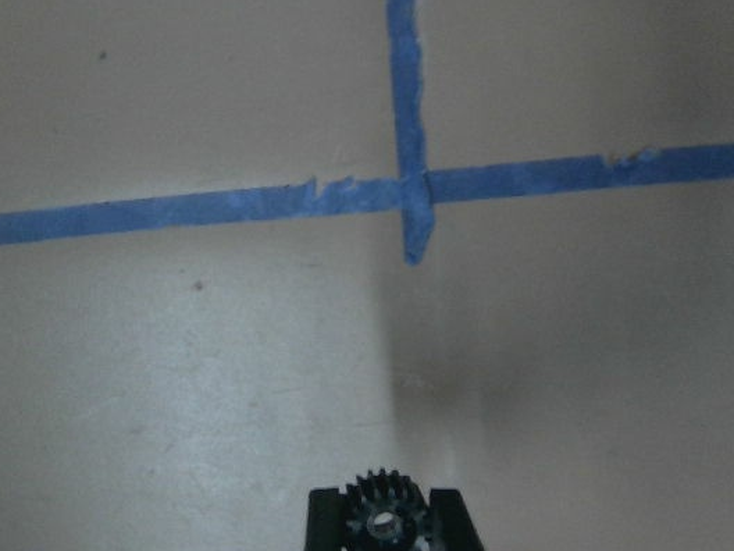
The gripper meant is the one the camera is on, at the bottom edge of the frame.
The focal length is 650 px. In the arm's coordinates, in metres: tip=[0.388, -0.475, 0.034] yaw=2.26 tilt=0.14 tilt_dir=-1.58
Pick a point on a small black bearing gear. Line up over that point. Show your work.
Small black bearing gear: pixel (387, 514)
Going straight down, the gripper lands at: (384, 530)
Gap right in the image: about 0.001 m
Gap up in the image: about 0.006 m
Image right, in the arm's axes = (cos(yaw), sin(yaw)) = (cos(2.26), sin(2.26)) = (-0.636, 0.772)
Image up, in the arm's axes = (-sin(yaw), cos(yaw)) = (-0.772, -0.636)
Move = gap right * image right + gap up * image up = 0.001 * (-0.636, 0.772) + 0.006 * (-0.772, -0.636) = (-0.005, -0.003) m
Target = tip + move = (0.388, -0.475) + (-0.005, -0.003) = (0.383, -0.478) m
Length of the move = sqrt((-0.005)^2 + (-0.003)^2) = 0.006 m
Lined up already (within 0.02 m)? 0.006 < 0.02, so yes
